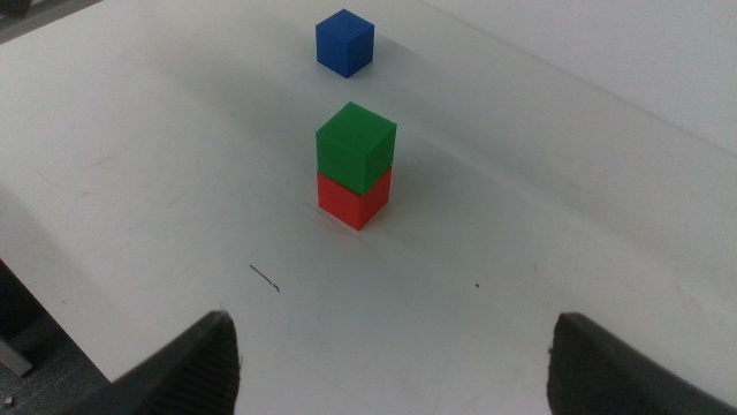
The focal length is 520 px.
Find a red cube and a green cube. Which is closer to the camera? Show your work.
Red cube: at (354, 208), depth ≈ 47.8 cm
Green cube: at (357, 136), depth ≈ 42.6 cm
Compare the depths: 42.6 < 47.8
Closer: green cube
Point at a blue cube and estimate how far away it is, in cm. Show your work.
Location: (343, 32)
Opposite edges: (315, 27), (372, 58)
Apparent size = √((372 − 315)² + (58 − 27)²) = 65 px
Actual size ≈ 8.1 cm
Distance = focal length × actual size / apparent size = 520 × 8.1 / 65 = 64.8 cm
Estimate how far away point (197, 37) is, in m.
0.68
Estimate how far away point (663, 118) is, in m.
0.64
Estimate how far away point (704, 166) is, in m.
0.60
